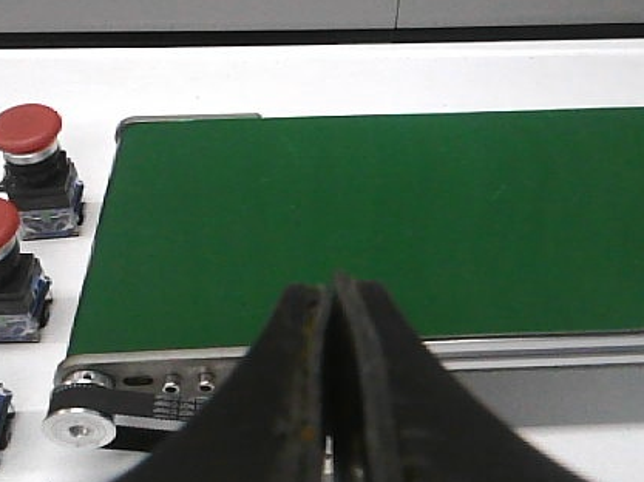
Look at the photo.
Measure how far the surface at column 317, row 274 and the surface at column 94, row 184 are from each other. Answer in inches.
8.0 in
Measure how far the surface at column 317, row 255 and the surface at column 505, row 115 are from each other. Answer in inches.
5.8 in
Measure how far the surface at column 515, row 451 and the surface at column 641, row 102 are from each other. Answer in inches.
20.6 in
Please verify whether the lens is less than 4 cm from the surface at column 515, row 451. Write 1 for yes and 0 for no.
0
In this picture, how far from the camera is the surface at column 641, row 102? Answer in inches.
21.1 in
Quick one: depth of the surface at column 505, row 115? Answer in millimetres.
416 mm
